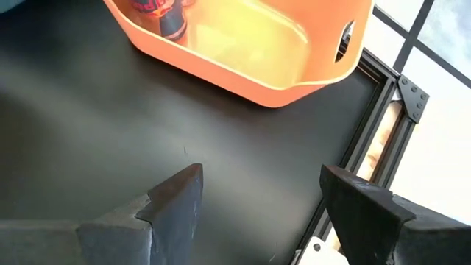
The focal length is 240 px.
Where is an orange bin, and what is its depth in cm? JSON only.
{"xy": [257, 46], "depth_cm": 35.1}
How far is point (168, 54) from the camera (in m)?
0.281
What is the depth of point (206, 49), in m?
0.331
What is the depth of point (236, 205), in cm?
29.7
